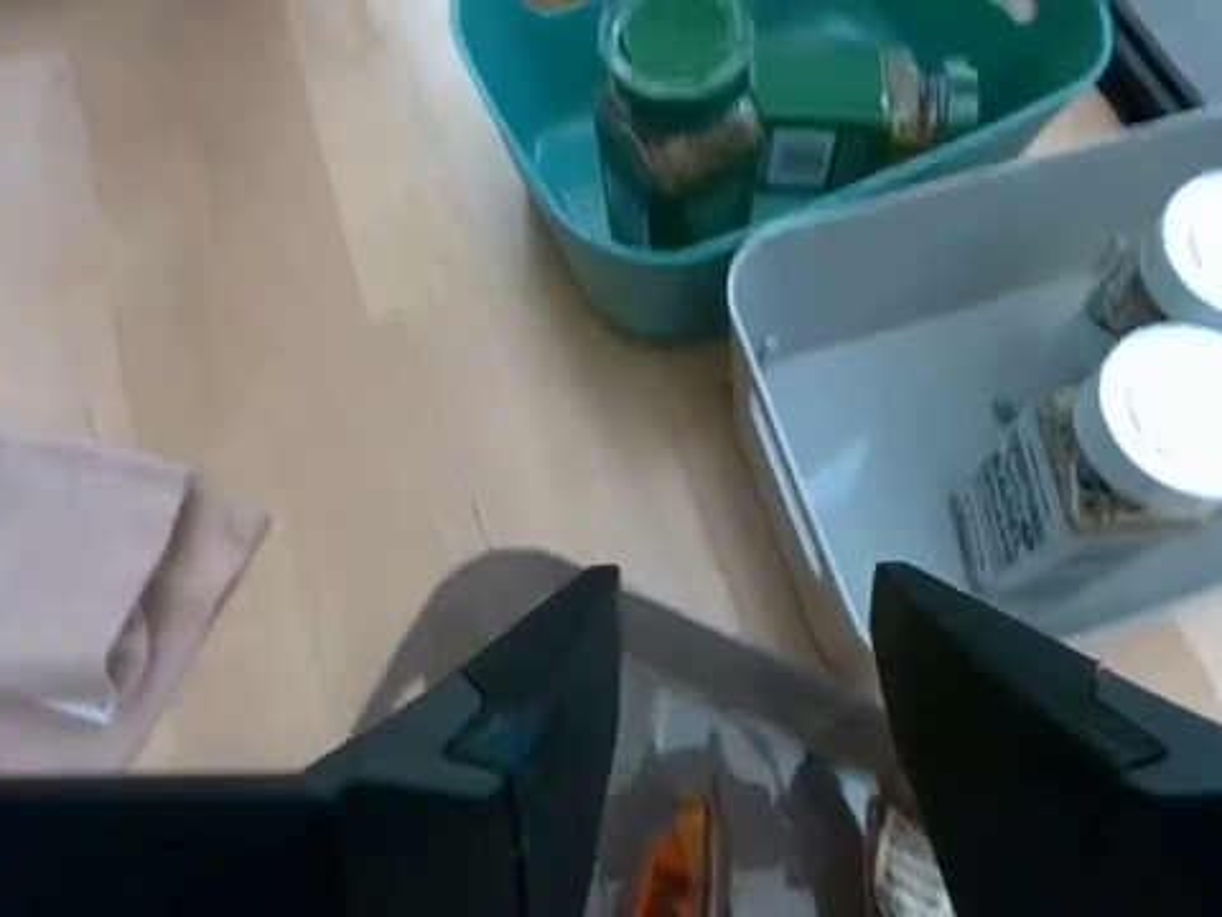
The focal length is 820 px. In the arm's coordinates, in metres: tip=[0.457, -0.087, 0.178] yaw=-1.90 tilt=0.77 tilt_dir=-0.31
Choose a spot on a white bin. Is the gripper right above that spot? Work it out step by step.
White bin: at (879, 436)
Spot straight below the gripper: (712, 727)
Offset right in the image ≈ 0.064 m
Offset up in the image ≈ 0.103 m
Image right, in the arm's axes = (cos(yaw), sin(yaw)) = (cos(-1.90), sin(-1.90)) = (-0.323, -0.946)
Image up, in the arm's axes = (-sin(yaw), cos(yaw)) = (0.946, -0.323)
Move = offset right * image right + offset up * image up = 0.064 * (-0.323, -0.946) + 0.103 * (0.946, -0.323) = (0.077, -0.094) m
Target = tip + move = (0.457, -0.087) + (0.077, -0.094) = (0.534, -0.181) m
Length of the move = sqrt(0.077^2 + (-0.094)^2) = 0.122 m
Lined up (within 0.02 m)? 0.122 >= 0.02, so no
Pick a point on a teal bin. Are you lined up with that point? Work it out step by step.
Teal bin: at (668, 296)
Spot straight below the gripper: (712, 727)
Offset right in the image ≈ -0.014 m
Offset up in the image ≈ 0.130 m
Image right, in the arm's axes = (cos(yaw), sin(yaw)) = (cos(-1.90), sin(-1.90)) = (-0.323, -0.946)
Image up, in the arm's axes = (-sin(yaw), cos(yaw)) = (0.946, -0.323)
Move = offset right * image right + offset up * image up = -0.014 * (-0.323, -0.946) + 0.130 * (0.946, -0.323) = (0.128, -0.029) m
Target = tip + move = (0.457, -0.087) + (0.128, -0.029) = (0.585, -0.116) m
Length of the move = sqrt(0.128^2 + (-0.029)^2) = 0.131 m
Lined up (within 0.02 m)? 0.131 >= 0.02, so no
